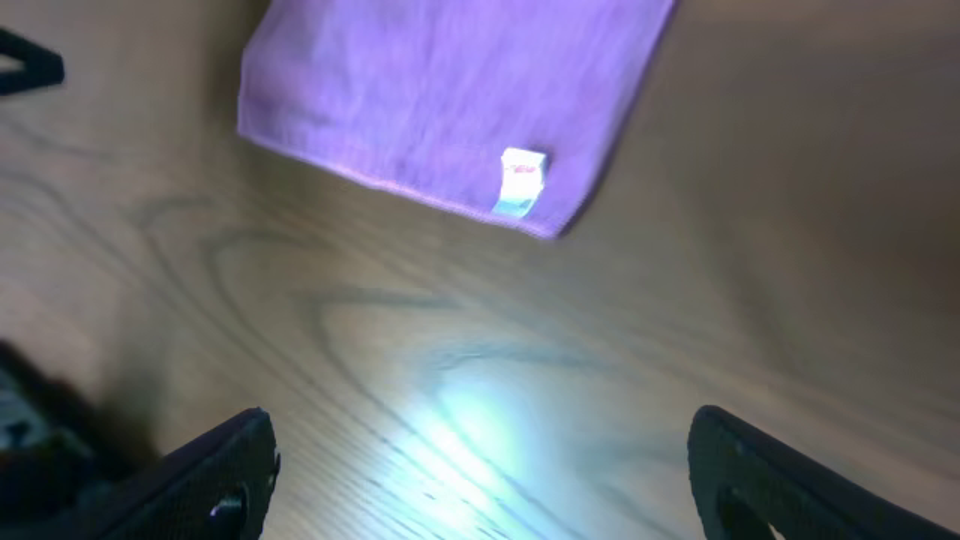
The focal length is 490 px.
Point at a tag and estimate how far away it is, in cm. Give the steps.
Location: (521, 188)
Edge pixels: (514, 217), (526, 150)
Span in pixels = √((526 − 514)² + (217 − 150)²) = 68 px
Physical span ≈ 3.7 cm
Distance = focal length × physical span / span in pixels = 490 × 3.7 / 68 = 26.7 cm
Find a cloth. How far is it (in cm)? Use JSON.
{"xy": [395, 89], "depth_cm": 30.4}
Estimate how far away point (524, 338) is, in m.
0.253
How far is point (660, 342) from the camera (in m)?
0.226
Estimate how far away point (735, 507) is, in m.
0.082
